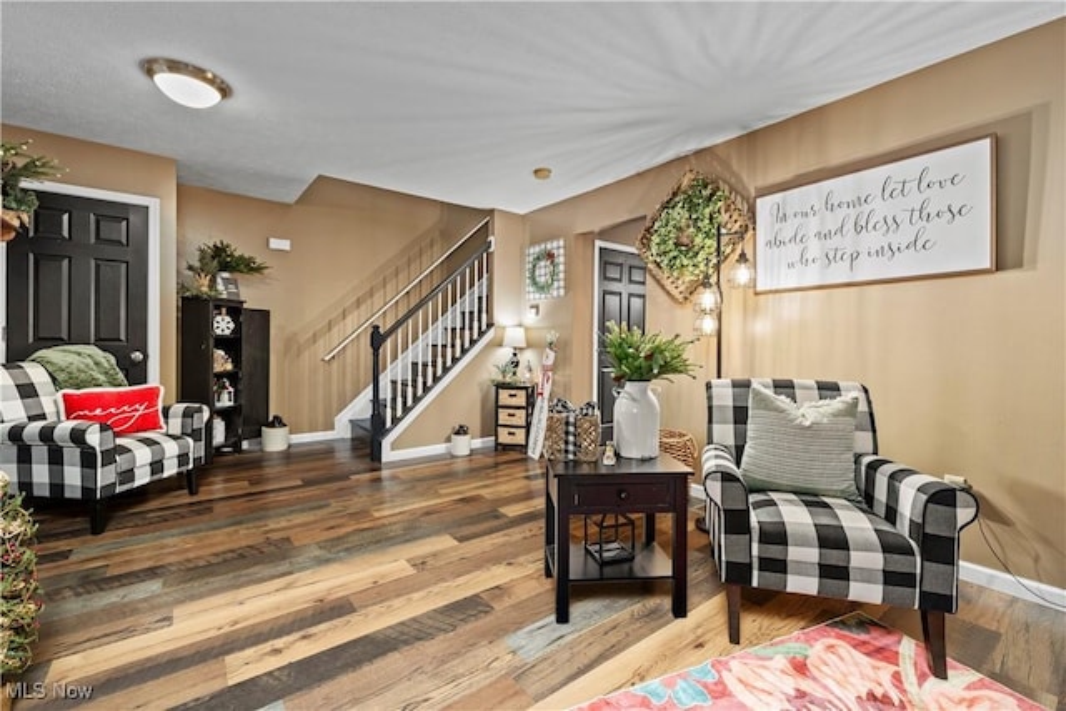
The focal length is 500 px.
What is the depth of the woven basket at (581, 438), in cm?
210.9
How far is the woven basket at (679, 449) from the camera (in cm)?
335.5
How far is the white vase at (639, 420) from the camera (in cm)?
214.1
